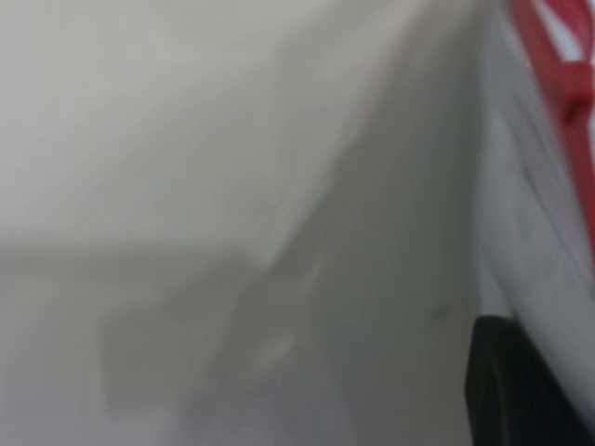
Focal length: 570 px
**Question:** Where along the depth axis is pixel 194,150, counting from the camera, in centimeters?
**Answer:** 15.5 cm

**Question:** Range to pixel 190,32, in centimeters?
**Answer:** 15.9 cm

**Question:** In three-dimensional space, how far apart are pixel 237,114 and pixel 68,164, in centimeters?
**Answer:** 4.6 cm

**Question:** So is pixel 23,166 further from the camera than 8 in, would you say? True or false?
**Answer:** false

